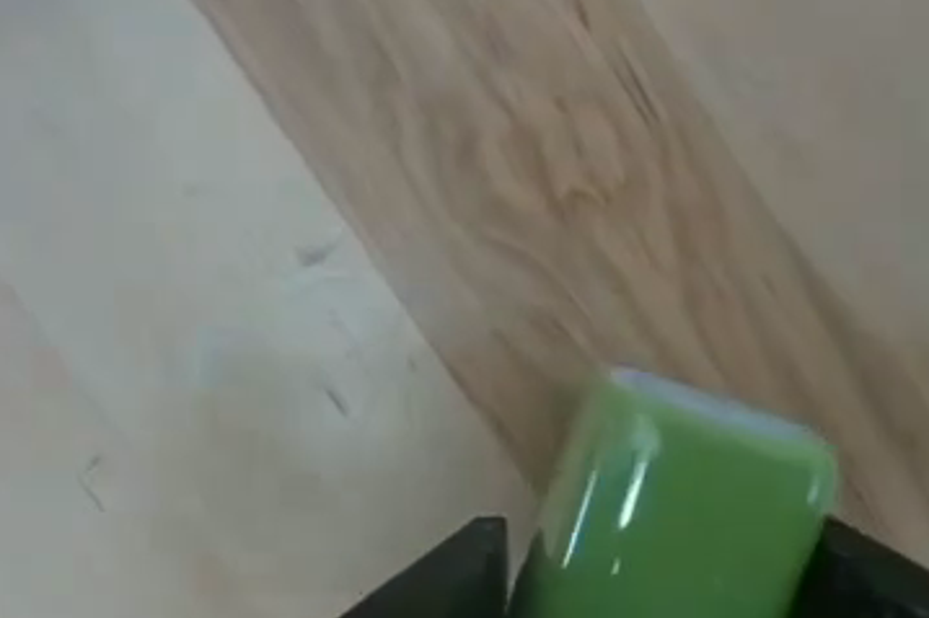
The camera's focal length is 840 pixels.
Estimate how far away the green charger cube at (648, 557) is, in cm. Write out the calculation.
True size: about 2.8 cm
Edges: (542, 517), (787, 610)
Apparent size = sqrt((787 - 542)^2 + (610 - 517)^2) = 262 px
Depth = focal length * true size / apparent size = 840 * 2.8 / 262 = 9.0 cm
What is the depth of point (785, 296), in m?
0.11
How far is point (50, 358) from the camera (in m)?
0.11
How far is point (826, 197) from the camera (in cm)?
10.7
